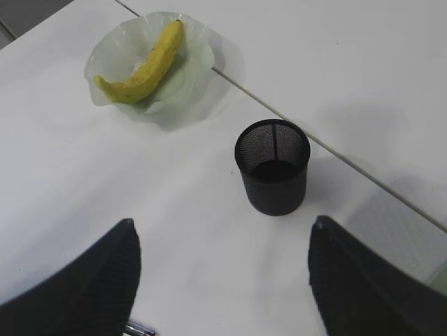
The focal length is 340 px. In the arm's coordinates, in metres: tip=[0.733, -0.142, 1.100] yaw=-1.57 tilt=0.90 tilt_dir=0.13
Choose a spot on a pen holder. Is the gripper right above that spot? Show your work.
Pen holder: at (272, 175)
Spot straight below the gripper: (261, 296)
Error right in the picture: about 0.026 m
Error up in the picture: about 0.151 m
Picture right, in the arm's axes = (cos(yaw), sin(yaw)) = (cos(-1.57), sin(-1.57)) = (0.001, -1.000)
Picture up, in the arm's axes = (-sin(yaw), cos(yaw)) = (1.000, 0.001)
Move = error right * picture right + error up * picture up = 0.026 * (0.001, -1.000) + 0.151 * (1.000, 0.001) = (0.151, -0.026) m
Target = tip + move = (0.733, -0.142) + (0.151, -0.026) = (0.884, -0.168) m
Distance to move = sqrt(0.151^2 + (-0.026)^2) = 0.153 m
Lined up (within 0.02 m)? 0.153 >= 0.02, so no
